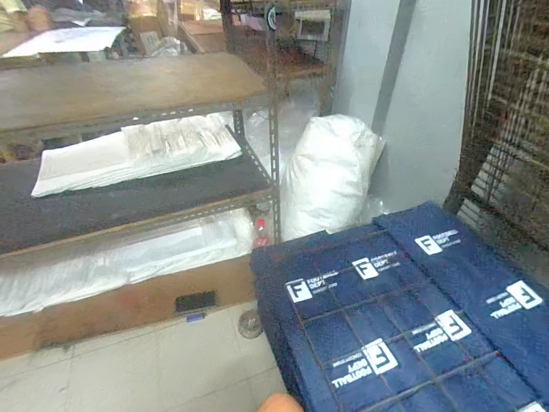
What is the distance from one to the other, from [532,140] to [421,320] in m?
0.494

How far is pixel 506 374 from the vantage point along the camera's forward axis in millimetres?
636

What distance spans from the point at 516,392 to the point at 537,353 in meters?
0.112

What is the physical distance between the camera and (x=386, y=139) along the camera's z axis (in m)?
1.441

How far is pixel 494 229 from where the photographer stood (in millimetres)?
870

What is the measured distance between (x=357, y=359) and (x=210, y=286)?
3.492 feet

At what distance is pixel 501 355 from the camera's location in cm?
66.5

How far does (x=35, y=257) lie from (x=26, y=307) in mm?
305

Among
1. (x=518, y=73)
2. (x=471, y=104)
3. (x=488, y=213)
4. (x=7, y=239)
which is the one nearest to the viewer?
(x=518, y=73)

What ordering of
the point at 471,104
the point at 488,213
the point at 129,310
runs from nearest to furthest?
1. the point at 471,104
2. the point at 488,213
3. the point at 129,310

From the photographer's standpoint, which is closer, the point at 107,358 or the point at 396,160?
the point at 107,358

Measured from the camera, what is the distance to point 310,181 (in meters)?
1.274

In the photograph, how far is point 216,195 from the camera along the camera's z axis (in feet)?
4.319

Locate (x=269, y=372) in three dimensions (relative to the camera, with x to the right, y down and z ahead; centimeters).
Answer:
(-2.1, 63.4, 112.9)

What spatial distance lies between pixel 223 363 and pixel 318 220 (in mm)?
686

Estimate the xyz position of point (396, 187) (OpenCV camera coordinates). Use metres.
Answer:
(0.619, -0.096, 1.515)

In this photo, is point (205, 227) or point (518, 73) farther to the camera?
point (205, 227)

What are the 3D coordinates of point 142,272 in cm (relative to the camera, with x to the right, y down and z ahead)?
(-60.0, 30.3, 134.1)

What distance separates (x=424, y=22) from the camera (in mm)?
1155

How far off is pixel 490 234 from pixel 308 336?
24.80 inches

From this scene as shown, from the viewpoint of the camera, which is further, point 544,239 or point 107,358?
point 107,358

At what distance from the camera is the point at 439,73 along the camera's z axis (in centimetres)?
126.3

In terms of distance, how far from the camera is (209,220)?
1463 mm
